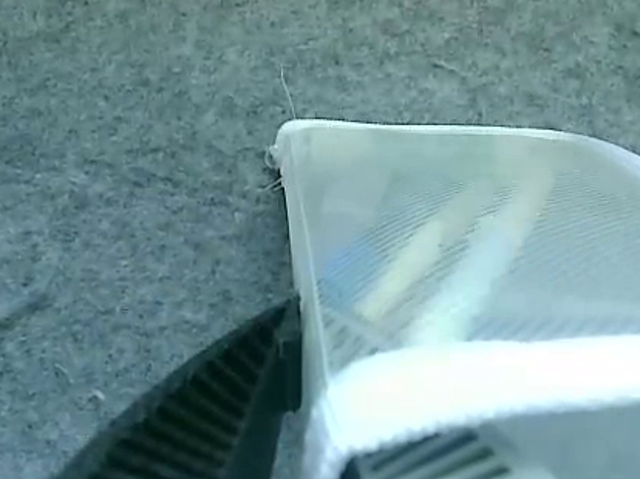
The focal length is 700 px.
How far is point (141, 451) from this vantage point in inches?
3.81

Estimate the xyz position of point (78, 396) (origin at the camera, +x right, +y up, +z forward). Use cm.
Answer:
(-9.4, -6.1, 27.5)

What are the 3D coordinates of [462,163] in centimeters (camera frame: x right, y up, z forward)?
(5.5, 3.0, 26.8)

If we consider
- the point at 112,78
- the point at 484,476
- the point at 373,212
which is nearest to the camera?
the point at 484,476

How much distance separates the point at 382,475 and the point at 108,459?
0.04m

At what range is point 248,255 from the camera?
28.0 cm

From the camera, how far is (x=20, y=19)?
0.29m

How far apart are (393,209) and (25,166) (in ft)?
0.49

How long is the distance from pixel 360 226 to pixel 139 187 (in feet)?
0.30

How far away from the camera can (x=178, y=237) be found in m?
0.28

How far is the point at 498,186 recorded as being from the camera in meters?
0.27

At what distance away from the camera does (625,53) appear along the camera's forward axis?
28.9 centimetres

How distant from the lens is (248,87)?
28.6cm

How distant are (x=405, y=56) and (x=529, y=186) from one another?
7.5 centimetres

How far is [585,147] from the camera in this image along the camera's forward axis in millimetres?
279

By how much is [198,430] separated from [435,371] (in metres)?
0.04

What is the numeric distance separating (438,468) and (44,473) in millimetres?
227

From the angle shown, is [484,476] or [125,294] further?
[125,294]

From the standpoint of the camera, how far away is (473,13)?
290 mm

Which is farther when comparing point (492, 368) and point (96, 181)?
point (96, 181)

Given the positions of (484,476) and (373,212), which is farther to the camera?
(373,212)

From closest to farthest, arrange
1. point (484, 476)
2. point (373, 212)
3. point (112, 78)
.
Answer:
point (484, 476), point (373, 212), point (112, 78)

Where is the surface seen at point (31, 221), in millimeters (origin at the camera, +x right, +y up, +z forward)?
(-115, 7, 280)
